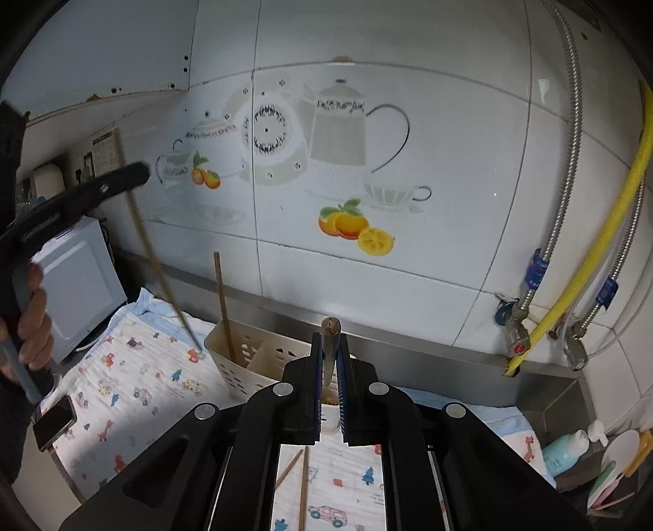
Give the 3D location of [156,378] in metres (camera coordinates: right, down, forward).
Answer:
(-0.328, 0.194, 0.378)

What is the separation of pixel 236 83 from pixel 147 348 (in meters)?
0.526

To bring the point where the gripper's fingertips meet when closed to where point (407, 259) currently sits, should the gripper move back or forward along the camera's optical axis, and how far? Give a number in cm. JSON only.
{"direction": "forward", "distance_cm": 17.8}

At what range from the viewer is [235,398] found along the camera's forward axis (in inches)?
14.77

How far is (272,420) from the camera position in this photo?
0.061 meters

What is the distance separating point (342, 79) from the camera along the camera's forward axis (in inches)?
8.40

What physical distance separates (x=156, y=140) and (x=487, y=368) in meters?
0.692

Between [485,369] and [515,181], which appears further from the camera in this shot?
[485,369]

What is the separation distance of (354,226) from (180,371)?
0.409 metres

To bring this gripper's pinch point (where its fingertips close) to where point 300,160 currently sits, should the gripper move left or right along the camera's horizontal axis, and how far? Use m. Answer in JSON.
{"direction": "left", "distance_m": 0.032}

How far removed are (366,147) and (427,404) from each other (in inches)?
16.12

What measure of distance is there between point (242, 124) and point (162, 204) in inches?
10.01

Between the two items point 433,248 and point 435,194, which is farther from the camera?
point 433,248

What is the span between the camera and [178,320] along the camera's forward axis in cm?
50.0

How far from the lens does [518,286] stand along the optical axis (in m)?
0.266

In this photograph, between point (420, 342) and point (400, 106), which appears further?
point (420, 342)

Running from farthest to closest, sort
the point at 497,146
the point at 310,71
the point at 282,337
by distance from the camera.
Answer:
the point at 282,337, the point at 310,71, the point at 497,146

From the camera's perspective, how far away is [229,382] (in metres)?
0.337

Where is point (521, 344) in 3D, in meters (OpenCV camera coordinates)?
(0.236, 0.081, 0.228)

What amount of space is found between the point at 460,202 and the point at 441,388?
1.022 ft

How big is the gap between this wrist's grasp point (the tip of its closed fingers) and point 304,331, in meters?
0.280

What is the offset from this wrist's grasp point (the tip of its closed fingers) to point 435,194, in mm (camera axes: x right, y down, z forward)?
(123, -131, 124)

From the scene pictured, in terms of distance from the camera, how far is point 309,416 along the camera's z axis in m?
0.066

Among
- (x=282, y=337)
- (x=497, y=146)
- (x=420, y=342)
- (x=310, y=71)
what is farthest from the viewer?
(x=420, y=342)

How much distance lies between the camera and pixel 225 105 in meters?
0.266

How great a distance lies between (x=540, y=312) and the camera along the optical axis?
0.267 meters

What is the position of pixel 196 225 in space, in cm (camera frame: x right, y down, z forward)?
(-23.0, -9.3, 40.1)
